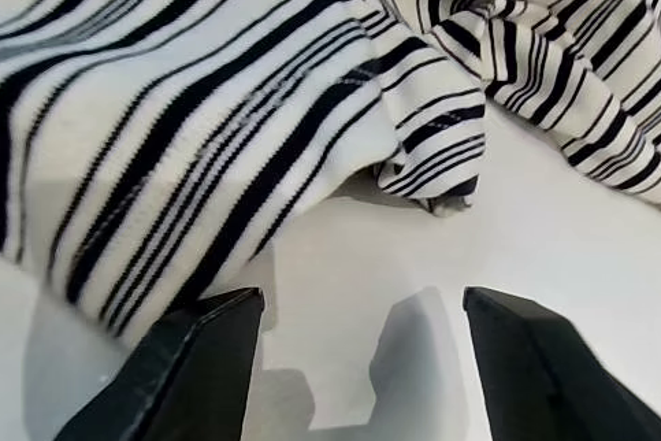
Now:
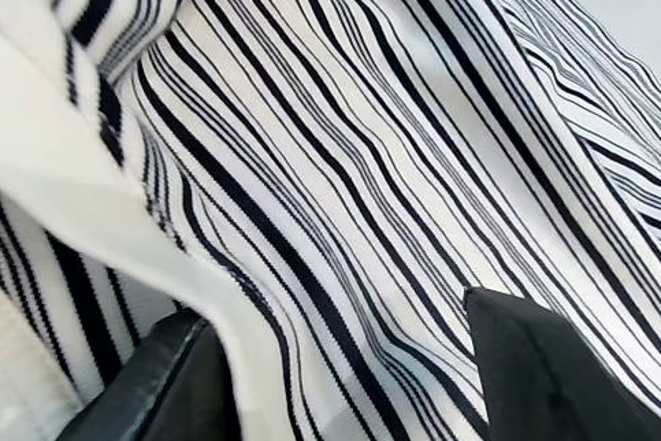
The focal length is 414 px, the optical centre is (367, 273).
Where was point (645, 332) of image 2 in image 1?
out of view
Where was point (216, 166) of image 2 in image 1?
moved
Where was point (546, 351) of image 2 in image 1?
on the gripper
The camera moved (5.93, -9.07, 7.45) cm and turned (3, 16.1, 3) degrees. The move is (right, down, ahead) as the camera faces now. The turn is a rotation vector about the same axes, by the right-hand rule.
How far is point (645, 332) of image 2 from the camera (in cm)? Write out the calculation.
Match in image 1: out of view, so can't triangulate
Depth by eye ≈ 16.9 cm
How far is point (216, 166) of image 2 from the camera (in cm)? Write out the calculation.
Match in image 1: it moved, so can't triangulate
Depth by eye ≈ 12.2 cm
